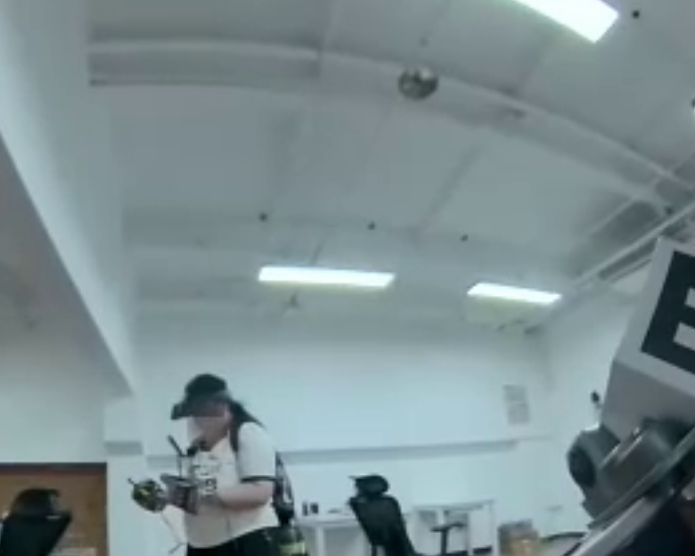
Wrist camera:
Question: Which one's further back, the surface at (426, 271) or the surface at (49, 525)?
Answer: The surface at (426, 271), by depth.

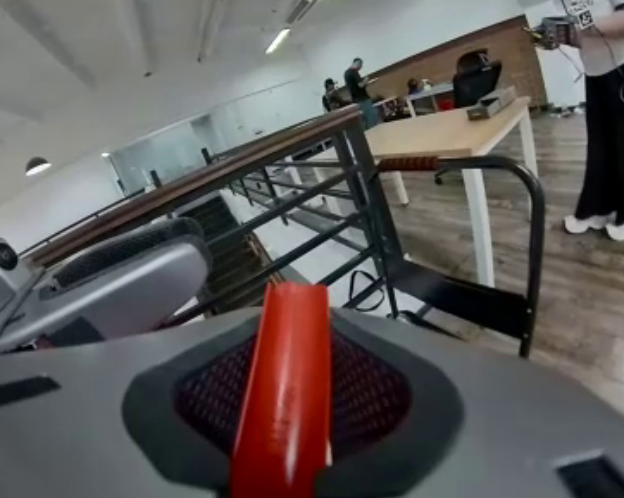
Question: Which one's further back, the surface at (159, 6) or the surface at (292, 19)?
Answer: The surface at (292, 19), by depth.

